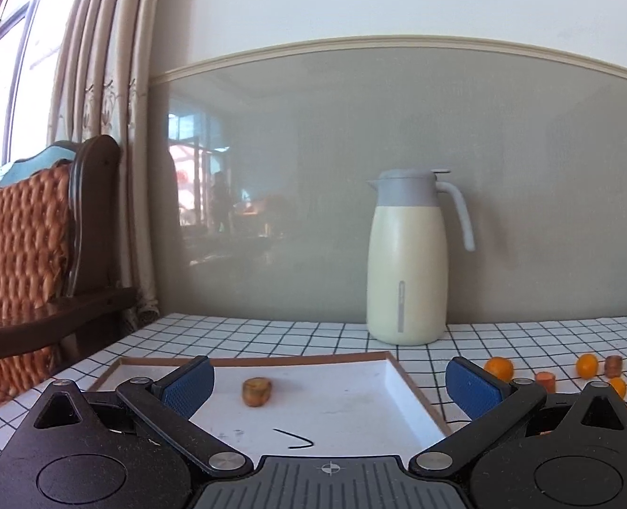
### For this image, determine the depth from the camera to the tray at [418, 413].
290 mm.

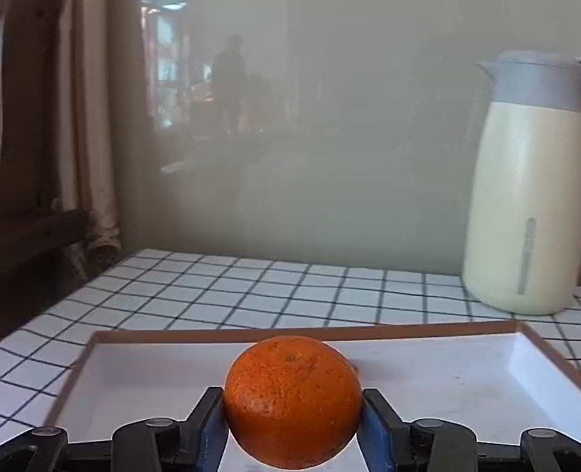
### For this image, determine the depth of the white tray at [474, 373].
380 mm.

